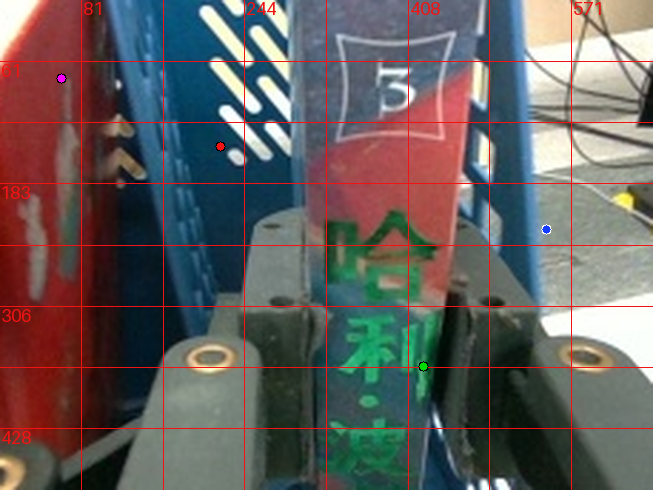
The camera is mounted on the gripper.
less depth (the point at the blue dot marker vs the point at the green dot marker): The point at the green dot marker
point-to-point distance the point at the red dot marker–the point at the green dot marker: 7.1 inches
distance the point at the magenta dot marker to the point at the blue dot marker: 58.9 inches
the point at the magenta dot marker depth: 3.6 inches
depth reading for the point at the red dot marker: 9.6 inches
